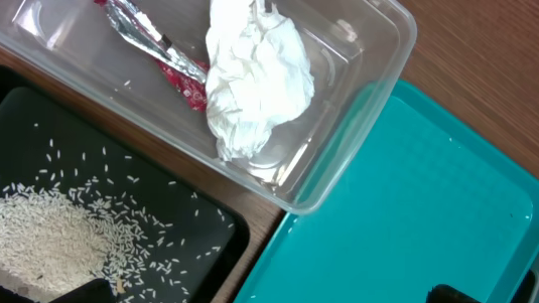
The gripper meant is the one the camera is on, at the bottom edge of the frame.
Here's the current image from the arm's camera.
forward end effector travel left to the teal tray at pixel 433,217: 0.262 metres
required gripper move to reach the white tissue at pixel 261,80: 0.010 metres left, 0.026 metres up, 0.233 metres forward
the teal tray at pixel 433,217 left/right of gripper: Right
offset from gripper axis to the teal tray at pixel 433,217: 0.193 metres right, 0.138 metres down
